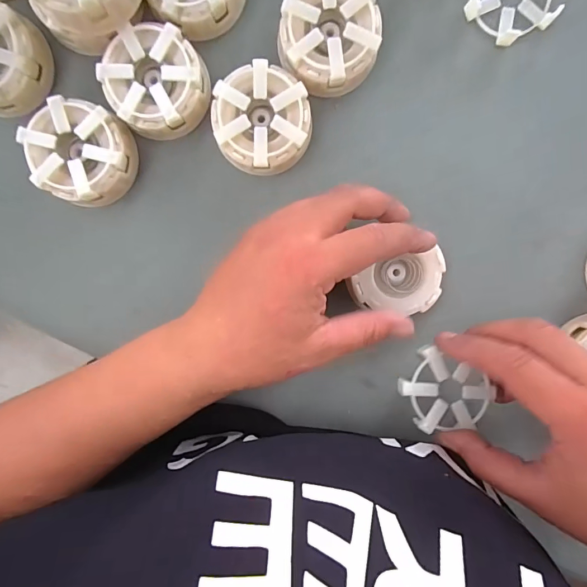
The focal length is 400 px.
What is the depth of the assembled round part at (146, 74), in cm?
24.6
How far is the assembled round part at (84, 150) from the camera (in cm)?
25.0
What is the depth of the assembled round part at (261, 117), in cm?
25.1
